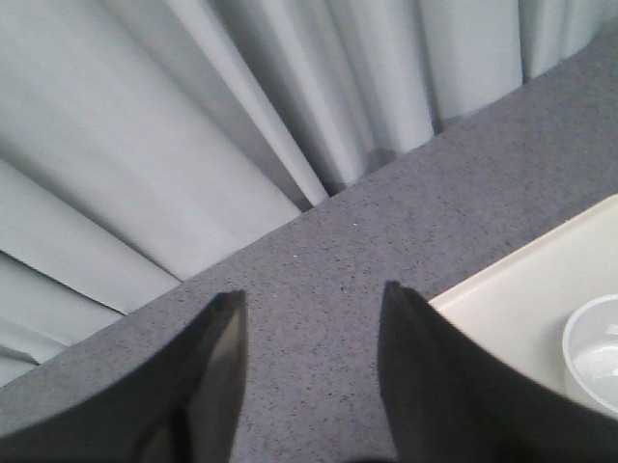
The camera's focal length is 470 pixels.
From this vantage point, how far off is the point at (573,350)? 17 in
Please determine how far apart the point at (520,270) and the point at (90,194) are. 19 in
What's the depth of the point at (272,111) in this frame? 21 in
